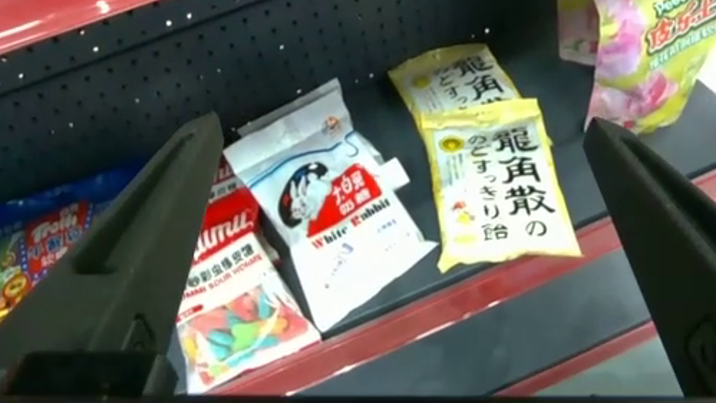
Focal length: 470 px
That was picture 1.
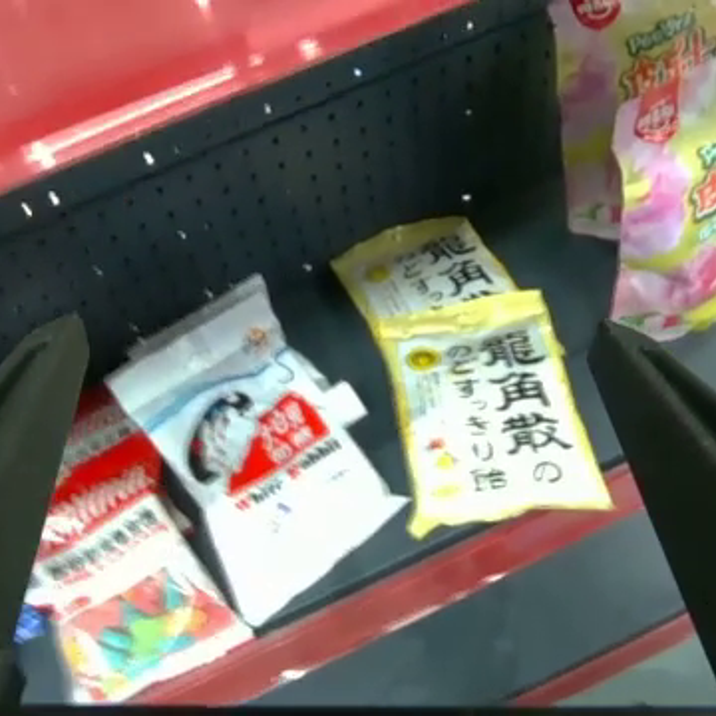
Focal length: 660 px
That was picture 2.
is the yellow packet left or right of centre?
right
